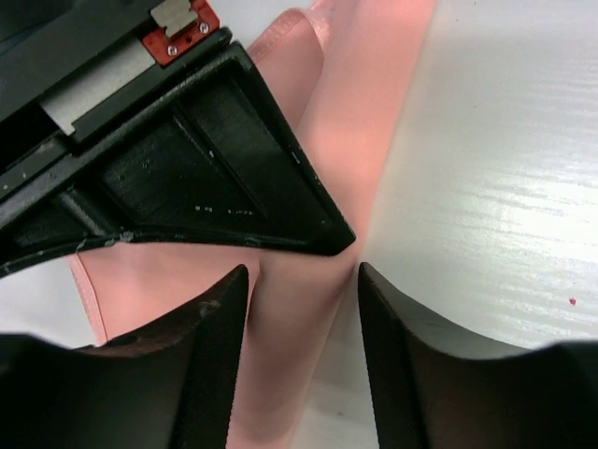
Is the spot at pixel (149, 334) nearer to the camera than the spot at pixel (310, 327), or the other way round? Answer: Looks like the spot at pixel (149, 334).
how far away is the spot at pixel (498, 31) from the camera in this shot
I need it in cm. Answer: Close to 14.1 cm.
In this picture, how far from the camera is the spot at pixel (312, 39)? I need it in cm. Answer: Maybe 16.8 cm.
